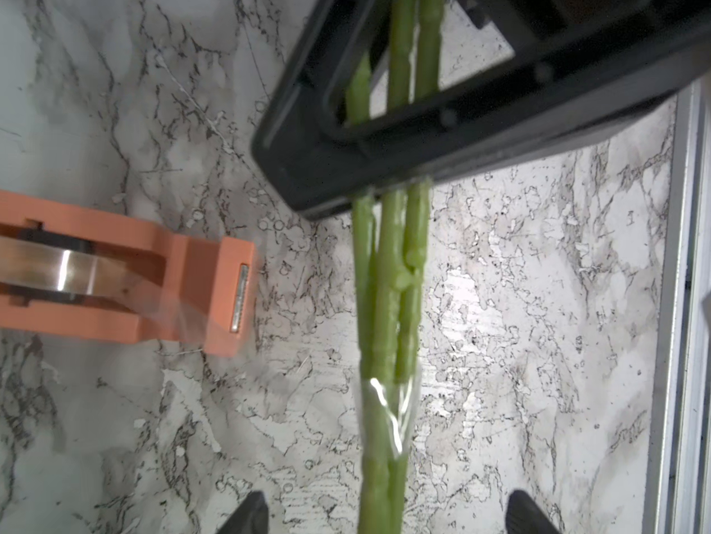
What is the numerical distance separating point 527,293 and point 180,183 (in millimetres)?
209

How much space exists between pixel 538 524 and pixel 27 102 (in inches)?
9.81

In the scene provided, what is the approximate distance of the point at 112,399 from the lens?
18.5 centimetres

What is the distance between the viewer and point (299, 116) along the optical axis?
2.93 inches

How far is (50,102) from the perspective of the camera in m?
0.190

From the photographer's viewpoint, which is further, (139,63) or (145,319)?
(139,63)

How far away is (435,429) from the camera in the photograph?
0.217 m

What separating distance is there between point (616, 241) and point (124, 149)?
0.303 meters

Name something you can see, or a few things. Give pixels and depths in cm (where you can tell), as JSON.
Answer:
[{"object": "stems", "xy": [388, 302]}, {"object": "tape strip", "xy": [385, 413]}, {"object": "dispenser", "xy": [62, 268], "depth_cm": 13.2}]

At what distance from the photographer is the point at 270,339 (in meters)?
0.202

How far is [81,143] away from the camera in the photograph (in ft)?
0.626

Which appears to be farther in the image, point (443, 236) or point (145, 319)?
point (443, 236)

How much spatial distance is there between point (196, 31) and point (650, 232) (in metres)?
0.312

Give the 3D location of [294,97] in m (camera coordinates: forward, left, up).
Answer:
(0.074, 0.011, 0.030)

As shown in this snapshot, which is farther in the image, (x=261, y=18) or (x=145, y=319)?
(x=261, y=18)

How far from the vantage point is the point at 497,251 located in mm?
234

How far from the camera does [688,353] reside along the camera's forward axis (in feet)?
0.860

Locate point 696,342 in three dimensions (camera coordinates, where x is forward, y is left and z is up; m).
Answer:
(0.264, -0.257, -0.053)
